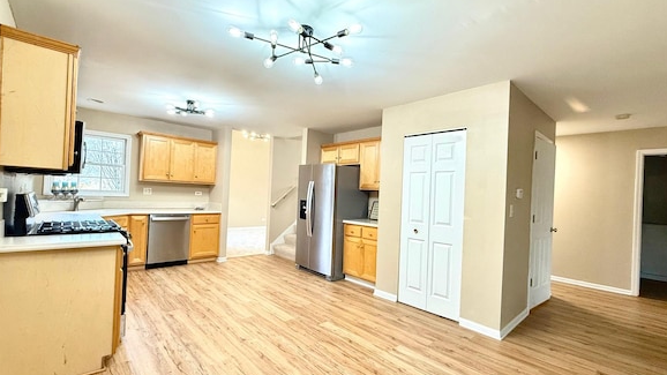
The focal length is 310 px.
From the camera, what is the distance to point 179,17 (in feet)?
6.82

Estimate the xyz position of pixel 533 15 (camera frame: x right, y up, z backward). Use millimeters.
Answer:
(1202, 1031, -1884)

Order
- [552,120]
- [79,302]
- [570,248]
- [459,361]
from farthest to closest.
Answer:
[570,248] → [552,120] → [459,361] → [79,302]

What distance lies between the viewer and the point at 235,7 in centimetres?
194

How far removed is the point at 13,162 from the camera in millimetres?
1861

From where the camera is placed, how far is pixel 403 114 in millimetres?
3822

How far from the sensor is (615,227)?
4.55 m

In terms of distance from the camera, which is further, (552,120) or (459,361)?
(552,120)

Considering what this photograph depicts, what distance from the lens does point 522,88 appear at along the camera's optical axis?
120 inches

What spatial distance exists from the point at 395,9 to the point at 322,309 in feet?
9.50

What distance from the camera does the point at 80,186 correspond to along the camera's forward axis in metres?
4.71

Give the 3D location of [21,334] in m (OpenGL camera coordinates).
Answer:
(-1.89, -0.89, -1.85)

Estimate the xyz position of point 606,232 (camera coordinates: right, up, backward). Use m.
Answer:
(4.06, -0.67, -4.62)

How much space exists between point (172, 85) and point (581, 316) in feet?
17.3

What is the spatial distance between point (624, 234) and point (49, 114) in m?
6.59

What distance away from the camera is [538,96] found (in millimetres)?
3248

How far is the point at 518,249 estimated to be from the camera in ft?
10.5

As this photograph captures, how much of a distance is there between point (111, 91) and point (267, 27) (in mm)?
2732

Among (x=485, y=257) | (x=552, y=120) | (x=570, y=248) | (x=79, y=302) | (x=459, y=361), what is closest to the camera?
(x=79, y=302)

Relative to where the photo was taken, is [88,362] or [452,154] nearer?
[88,362]

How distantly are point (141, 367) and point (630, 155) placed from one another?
633 centimetres

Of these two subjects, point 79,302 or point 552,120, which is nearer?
point 79,302

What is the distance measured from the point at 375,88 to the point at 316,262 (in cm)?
279
